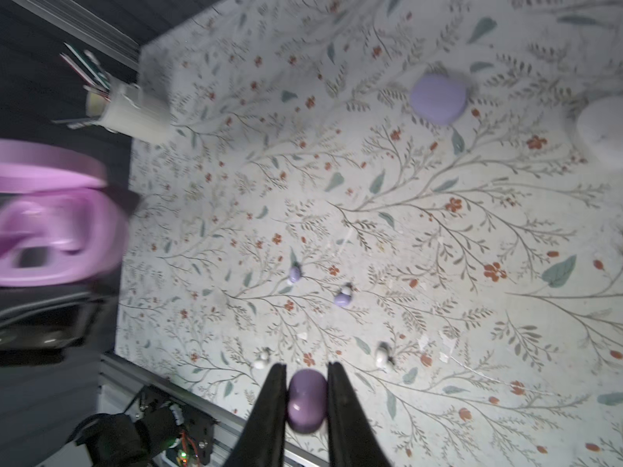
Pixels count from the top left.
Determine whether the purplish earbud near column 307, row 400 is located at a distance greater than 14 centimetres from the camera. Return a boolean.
false
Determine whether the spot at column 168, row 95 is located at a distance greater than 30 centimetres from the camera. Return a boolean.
true
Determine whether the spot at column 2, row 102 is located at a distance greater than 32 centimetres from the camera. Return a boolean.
true
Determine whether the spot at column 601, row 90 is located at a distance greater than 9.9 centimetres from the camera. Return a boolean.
true
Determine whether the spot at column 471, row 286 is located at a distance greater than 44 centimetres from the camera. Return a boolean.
false
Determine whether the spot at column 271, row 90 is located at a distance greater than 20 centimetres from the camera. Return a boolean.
true
